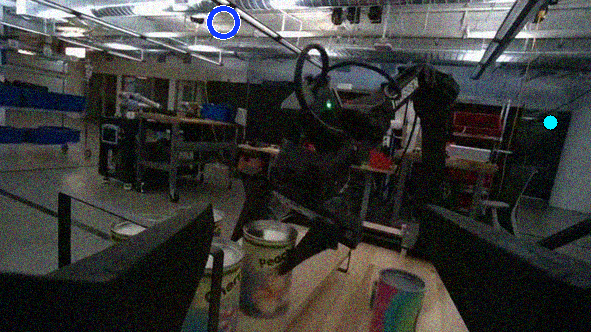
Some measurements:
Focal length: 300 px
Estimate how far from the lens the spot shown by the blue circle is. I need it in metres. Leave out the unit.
4.67
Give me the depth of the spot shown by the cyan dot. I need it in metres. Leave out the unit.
4.23
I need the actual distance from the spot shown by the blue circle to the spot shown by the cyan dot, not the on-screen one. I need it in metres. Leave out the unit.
5.08
